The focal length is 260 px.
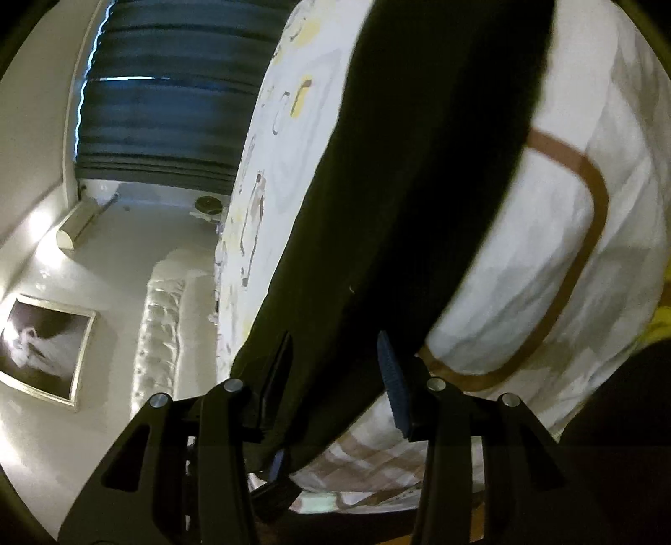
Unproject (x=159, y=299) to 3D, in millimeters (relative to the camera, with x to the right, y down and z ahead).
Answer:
(-1249, 199, 1501)

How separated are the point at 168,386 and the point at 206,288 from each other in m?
0.739

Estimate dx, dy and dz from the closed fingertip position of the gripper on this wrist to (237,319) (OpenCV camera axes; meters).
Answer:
(-0.254, 0.088, 0.486)

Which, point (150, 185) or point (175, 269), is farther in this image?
point (150, 185)

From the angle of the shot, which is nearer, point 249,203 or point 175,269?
point 249,203

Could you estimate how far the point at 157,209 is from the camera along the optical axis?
8.735 ft

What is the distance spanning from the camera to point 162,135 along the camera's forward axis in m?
2.206

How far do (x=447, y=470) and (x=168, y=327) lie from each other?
5.681 feet

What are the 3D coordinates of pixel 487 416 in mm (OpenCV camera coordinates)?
(48, 46, 61)

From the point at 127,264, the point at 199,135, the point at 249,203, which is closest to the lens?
the point at 249,203

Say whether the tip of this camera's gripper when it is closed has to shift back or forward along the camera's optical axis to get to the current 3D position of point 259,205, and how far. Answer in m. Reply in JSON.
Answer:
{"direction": "forward", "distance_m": 0.351}

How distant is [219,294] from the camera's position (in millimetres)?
1416

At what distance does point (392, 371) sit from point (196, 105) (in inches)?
127.53

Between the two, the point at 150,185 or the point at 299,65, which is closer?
the point at 299,65

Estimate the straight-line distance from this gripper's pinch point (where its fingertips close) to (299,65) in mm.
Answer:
501

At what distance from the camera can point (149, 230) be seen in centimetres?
231.7

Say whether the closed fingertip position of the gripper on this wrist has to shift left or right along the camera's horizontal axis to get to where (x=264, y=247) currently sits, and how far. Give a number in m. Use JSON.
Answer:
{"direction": "left", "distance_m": 0.110}

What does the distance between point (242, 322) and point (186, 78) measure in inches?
118.09

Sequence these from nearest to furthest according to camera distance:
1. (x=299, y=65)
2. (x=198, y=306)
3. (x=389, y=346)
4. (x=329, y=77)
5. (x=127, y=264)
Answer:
(x=389, y=346), (x=329, y=77), (x=299, y=65), (x=198, y=306), (x=127, y=264)

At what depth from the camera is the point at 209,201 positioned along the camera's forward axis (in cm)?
271.5

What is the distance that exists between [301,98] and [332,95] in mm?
143

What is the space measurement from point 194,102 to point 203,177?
0.988m

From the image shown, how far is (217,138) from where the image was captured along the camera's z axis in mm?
2498

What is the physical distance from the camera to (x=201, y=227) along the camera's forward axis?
2.603 m

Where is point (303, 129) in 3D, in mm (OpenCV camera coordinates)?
(-40, -172, 277)

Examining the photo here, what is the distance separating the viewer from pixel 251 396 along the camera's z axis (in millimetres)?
76

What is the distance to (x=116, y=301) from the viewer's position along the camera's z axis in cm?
154.1
